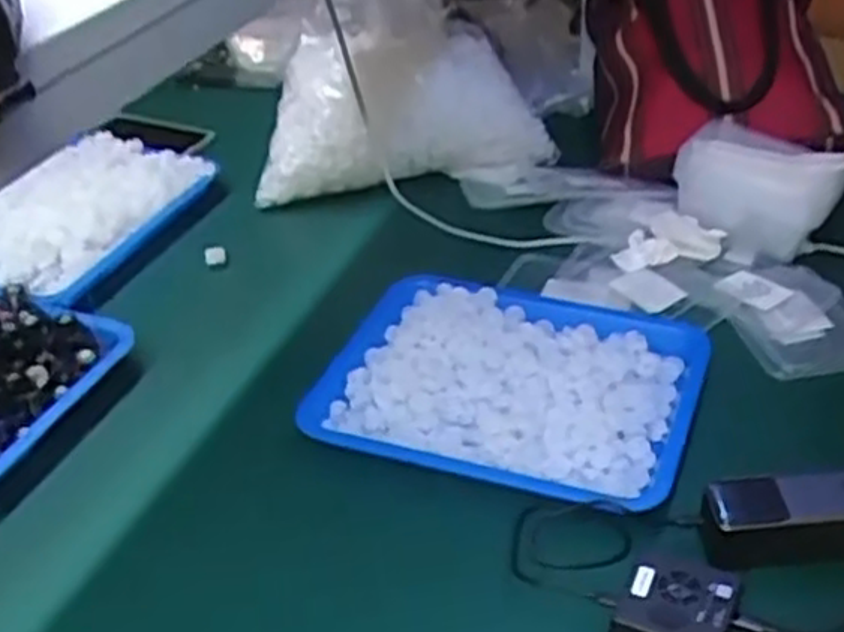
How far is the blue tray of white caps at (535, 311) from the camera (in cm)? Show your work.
Opposite edges: (330, 362), (691, 432)
Physical size ≈ 32.9 cm
Size in pixels = sqrt((691 - 330)^2 + (432 - 362)^2) = 368 px
Focal length ≈ 970 px
Distance from the camera = focal length * physical size / size in pixels = 970 * 32.9 / 368 = 86.7 cm
